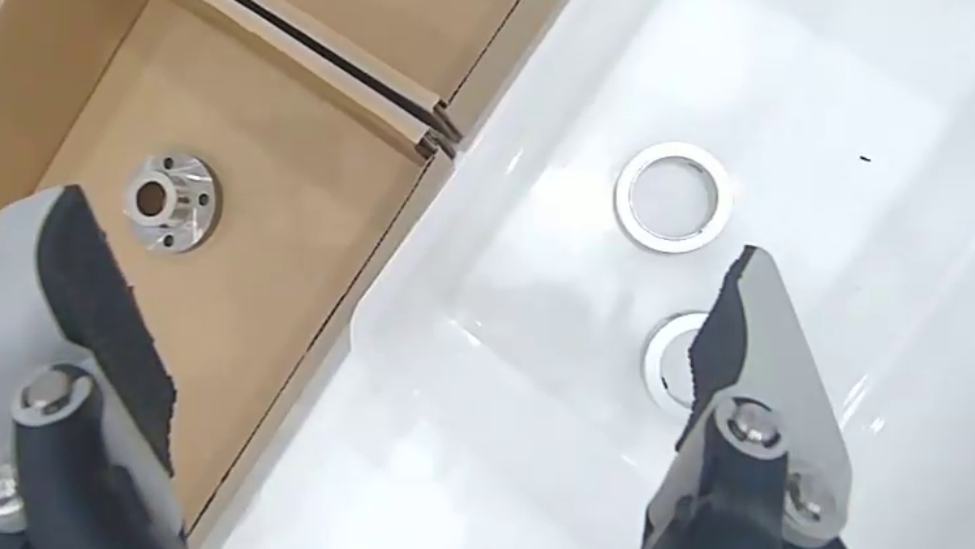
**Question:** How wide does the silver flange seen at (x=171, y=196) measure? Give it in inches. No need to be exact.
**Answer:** Somewhere near 2 in.

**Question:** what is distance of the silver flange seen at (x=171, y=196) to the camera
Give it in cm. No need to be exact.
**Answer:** 32 cm, roughly.

